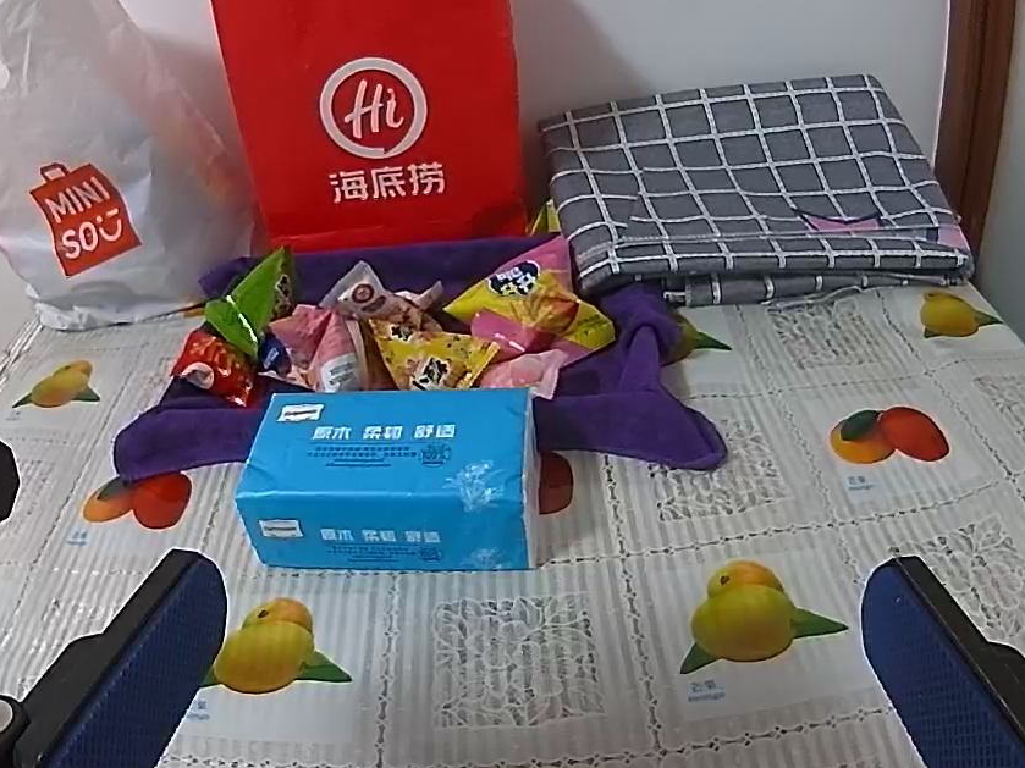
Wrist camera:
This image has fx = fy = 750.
<question>Which side of the photo is the blue tissue pack on, right or left?</question>
<answer>left</answer>
<question>If I'm setting the white Miniso plastic bag at (105, 186) down, will it need less room than the blue tissue pack?</question>
<answer>no</answer>
<question>In photo terms, if a rope tied to the white Miniso plastic bag at (105, 186) is pulled leftwards, does the white Miniso plastic bag at (105, 186) move toward the centre or away from the centre?</question>
<answer>away from the centre</answer>
<question>Held up at the same distance, which would hide a smaller area of the wall behind it, the grey checked cloth at (784, 186) or the blue tissue pack?</question>
<answer>the blue tissue pack</answer>
